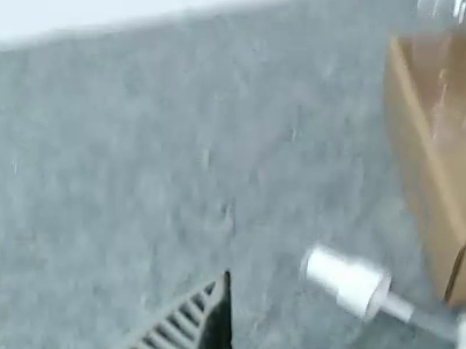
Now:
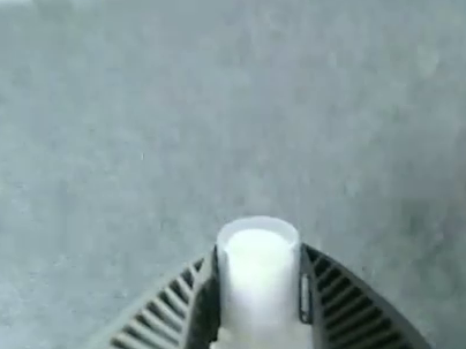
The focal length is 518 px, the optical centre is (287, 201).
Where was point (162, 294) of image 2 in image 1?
on the gripper
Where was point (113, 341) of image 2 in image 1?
on the gripper
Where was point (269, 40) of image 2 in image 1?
[168, 67]
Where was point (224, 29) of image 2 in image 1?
[122, 63]
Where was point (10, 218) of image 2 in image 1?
out of view
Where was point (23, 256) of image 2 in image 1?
out of view
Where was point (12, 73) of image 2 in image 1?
out of view
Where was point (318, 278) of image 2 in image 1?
on the gripper
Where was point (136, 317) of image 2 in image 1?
on the gripper
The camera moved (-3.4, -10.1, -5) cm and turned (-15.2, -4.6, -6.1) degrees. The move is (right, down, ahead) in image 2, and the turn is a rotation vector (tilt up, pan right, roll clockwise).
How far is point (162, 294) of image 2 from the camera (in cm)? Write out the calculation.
Match in image 1: it moves with the camera, so can't triangulate
Depth by eye ≈ 11.3 cm
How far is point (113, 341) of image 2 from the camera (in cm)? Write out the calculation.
Match in image 1: it moves with the camera, so can't triangulate
Depth by eye ≈ 9.7 cm
